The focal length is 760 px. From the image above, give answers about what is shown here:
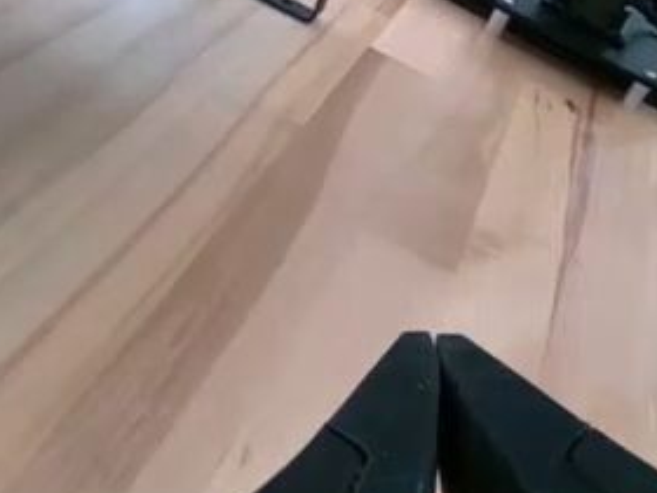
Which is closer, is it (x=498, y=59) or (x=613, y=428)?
(x=613, y=428)

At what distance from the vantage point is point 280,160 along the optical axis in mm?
342

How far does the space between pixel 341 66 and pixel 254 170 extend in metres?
0.113

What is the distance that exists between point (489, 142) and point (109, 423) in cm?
26.4

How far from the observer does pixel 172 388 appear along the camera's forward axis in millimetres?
243

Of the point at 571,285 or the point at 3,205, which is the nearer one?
the point at 3,205

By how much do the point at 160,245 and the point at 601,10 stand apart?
36.1cm

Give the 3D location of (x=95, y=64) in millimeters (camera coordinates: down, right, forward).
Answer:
(-82, -105, 347)

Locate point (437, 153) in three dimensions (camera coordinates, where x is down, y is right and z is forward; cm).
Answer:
(-4.8, 5.6, 38.8)

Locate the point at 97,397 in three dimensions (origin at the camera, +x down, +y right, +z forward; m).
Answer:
(0.046, -0.069, 0.232)

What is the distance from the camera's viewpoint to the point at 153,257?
0.914 ft

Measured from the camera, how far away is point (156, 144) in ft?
1.056

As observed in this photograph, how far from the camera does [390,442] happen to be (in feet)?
0.236

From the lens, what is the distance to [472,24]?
513 mm

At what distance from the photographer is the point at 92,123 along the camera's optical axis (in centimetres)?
31.8

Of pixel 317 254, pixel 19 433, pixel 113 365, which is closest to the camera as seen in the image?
pixel 19 433

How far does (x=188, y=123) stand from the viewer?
0.339m

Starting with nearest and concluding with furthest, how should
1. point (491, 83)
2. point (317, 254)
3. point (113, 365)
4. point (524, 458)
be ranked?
point (524, 458), point (113, 365), point (317, 254), point (491, 83)

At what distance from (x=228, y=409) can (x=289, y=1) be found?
0.281 m

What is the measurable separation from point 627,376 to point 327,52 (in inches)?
9.18

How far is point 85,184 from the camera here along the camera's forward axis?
0.293 m

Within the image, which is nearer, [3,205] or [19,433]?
[19,433]

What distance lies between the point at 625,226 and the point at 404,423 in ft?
1.171
